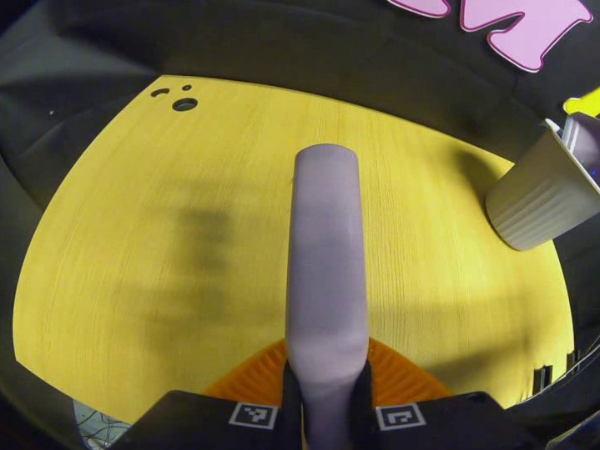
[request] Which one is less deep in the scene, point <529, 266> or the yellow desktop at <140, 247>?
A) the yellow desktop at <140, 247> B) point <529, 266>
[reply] A
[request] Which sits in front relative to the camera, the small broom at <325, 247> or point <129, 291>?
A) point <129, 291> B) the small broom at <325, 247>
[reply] B
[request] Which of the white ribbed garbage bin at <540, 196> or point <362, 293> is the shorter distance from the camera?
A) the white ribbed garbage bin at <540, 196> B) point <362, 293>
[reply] B
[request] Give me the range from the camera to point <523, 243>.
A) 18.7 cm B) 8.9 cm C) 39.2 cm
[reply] C
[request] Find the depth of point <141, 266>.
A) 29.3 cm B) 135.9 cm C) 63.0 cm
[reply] A
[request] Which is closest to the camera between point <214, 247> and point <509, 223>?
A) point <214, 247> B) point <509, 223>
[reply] A
